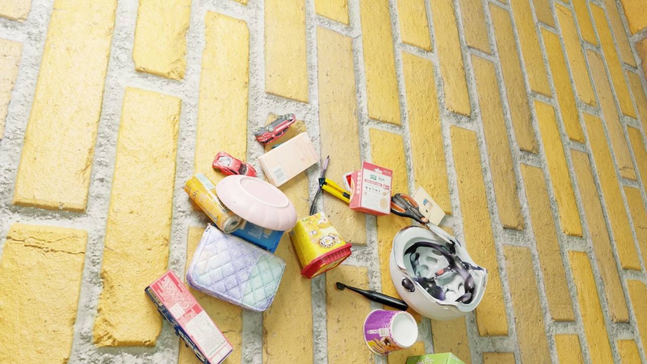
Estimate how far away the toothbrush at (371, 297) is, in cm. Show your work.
Edge pixels: (335, 283), (408, 307)
True size across the line of sight ≈ 19.3 cm
Apparent size = √((408 - 335)² + (307 - 283)²) = 77 px
Focal length ≈ 460 px
Depth = focal length × true size / apparent size = 460 × 19.3 / 77 = 115.3 cm
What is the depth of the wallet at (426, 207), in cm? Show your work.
Edge pixels: (414, 191), (440, 221)
True size across the line of sight ≈ 11.7 cm
Apparent size = √((440 - 414)² + (221 - 191)²) = 40 px
Depth = focal length × true size / apparent size = 460 × 11.7 / 40 = 134.6 cm
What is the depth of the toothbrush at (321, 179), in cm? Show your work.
Edge pixels: (327, 156), (312, 215)
True size across the line of sight ≈ 15.9 cm
Apparent size = √((327 - 312)² + (215 - 156)²) = 61 px
Depth = focal length × true size / apparent size = 460 × 15.9 / 61 = 119.9 cm
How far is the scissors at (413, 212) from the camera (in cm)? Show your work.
Edge pixels: (390, 205), (458, 243)
True size across the line of sight ≈ 21.3 cm
Apparent size = √((458 - 390)² + (243 - 205)²) = 78 px
Depth = focal length × true size / apparent size = 460 × 21.3 / 78 = 125.6 cm
